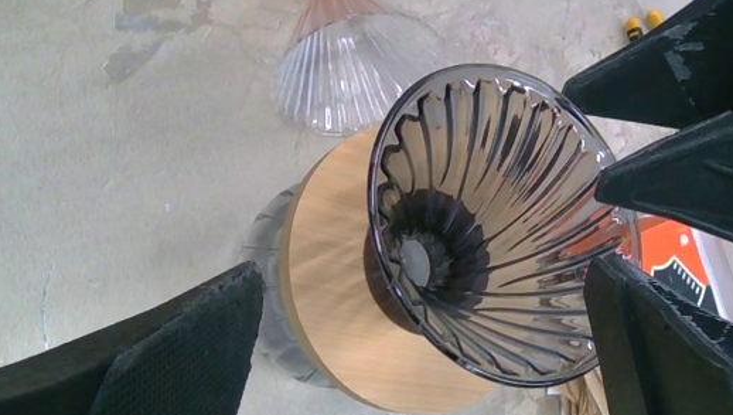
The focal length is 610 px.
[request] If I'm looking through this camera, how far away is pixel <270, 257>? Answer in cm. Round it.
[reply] It's 30cm away.
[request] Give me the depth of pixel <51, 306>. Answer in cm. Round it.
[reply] I'd say 29cm.
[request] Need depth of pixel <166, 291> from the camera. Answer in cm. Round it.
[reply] 31cm, roughly.
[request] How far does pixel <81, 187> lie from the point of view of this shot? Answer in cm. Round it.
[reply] Maybe 30cm.
